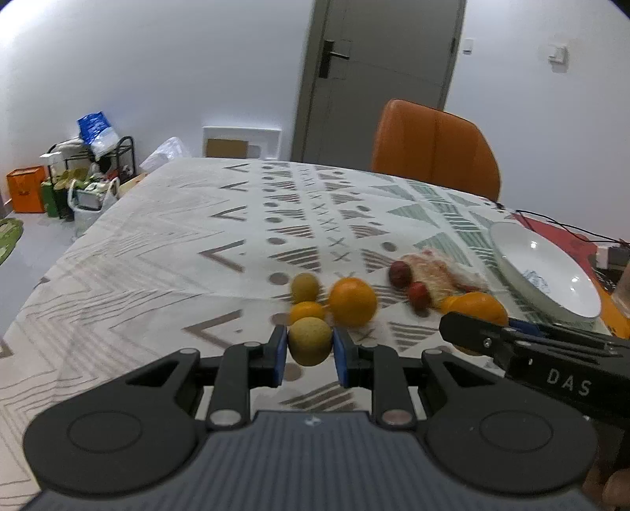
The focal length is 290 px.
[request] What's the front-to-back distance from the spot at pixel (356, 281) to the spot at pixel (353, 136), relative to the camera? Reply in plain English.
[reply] The spot at pixel (353, 136) sits 1416 mm further back.
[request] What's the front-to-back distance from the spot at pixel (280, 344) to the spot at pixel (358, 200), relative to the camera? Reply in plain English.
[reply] The spot at pixel (358, 200) sits 302 mm further back.
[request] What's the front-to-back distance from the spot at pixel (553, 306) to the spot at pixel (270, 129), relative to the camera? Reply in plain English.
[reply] The spot at pixel (270, 129) sits 1324 mm further back.
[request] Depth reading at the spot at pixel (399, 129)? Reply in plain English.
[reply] Somewhere near 709 mm.
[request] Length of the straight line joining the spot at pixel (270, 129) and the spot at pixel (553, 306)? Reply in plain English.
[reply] Around 1636 mm.
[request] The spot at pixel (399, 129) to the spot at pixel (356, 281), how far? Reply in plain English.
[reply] Around 644 mm.
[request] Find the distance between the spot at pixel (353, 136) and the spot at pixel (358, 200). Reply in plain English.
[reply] Roughly 1408 mm.
